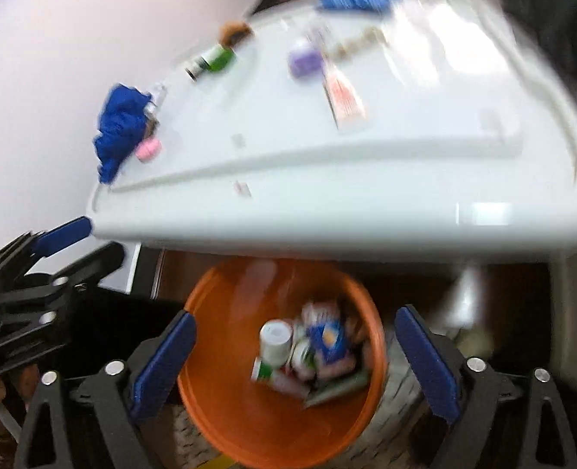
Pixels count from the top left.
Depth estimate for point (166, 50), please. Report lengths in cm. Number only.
73.2
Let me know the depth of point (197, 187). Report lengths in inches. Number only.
9.5
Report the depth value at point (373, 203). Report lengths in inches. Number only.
6.3
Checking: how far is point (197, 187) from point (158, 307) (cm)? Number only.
24.7
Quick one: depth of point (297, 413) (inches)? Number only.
13.8
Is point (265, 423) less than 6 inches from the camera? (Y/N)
N
